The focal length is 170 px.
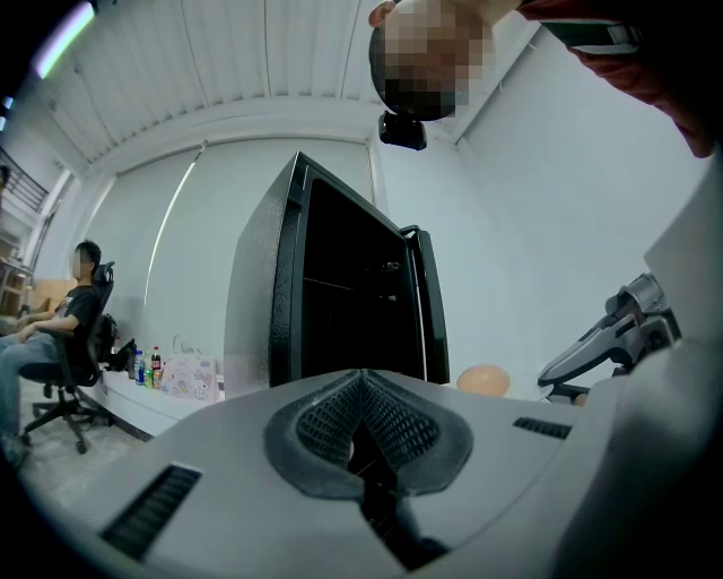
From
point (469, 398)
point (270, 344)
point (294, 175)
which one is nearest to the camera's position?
point (469, 398)

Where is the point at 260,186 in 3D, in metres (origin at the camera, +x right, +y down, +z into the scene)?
(-0.815, -0.826, 1.148)

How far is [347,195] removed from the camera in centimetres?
33.5

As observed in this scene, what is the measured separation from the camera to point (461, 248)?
1.203m

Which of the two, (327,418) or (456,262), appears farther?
(456,262)

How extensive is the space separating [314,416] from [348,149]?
194.4cm

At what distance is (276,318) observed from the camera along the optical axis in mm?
174

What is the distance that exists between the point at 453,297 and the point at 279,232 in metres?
1.155

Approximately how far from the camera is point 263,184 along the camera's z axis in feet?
3.790

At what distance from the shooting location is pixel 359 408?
99 millimetres

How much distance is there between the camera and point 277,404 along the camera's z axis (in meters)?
0.064

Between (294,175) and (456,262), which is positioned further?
(456,262)

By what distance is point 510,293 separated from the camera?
1214 mm

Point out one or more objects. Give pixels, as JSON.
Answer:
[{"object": "fridge", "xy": [338, 299]}, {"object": "food", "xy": [485, 379]}, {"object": "seated person", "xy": [83, 305]}]

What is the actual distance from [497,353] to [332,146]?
7.683 ft

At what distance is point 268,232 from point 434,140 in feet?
7.423

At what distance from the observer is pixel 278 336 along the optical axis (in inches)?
6.68

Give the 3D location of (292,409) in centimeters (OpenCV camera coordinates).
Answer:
(-3.0, 5.3, 6.2)
